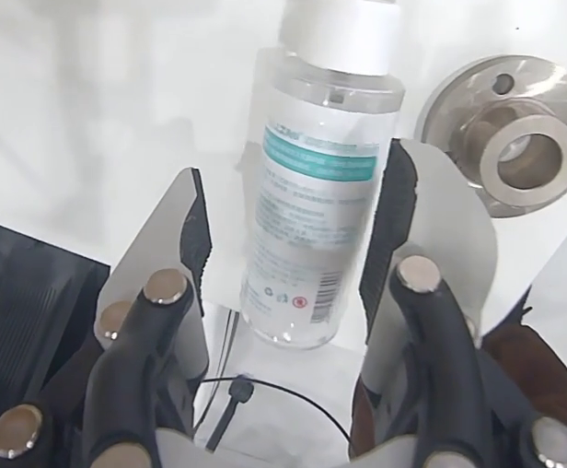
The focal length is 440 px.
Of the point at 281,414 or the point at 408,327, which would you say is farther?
the point at 281,414

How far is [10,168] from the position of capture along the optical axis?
181mm

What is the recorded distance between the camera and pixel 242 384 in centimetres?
111.4

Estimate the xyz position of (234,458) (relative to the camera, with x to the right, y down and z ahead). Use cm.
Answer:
(-14.0, 60.8, 126.5)

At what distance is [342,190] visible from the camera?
0.098m

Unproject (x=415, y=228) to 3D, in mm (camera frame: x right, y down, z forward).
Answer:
(27, -1, 91)

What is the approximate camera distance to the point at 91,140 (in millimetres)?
169

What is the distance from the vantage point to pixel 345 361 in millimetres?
1061

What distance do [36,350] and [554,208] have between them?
67.8 centimetres

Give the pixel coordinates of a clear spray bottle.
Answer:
[319, 155]

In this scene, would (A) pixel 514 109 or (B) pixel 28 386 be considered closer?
(A) pixel 514 109

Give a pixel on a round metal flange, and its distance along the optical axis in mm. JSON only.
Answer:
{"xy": [510, 135], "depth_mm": 124}

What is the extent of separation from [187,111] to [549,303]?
987mm

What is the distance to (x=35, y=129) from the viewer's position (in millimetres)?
170

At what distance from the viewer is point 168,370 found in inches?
3.10

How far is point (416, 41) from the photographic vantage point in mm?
134

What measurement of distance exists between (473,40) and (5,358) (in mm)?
711

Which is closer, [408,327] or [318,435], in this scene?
[408,327]

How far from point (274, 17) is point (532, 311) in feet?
3.248
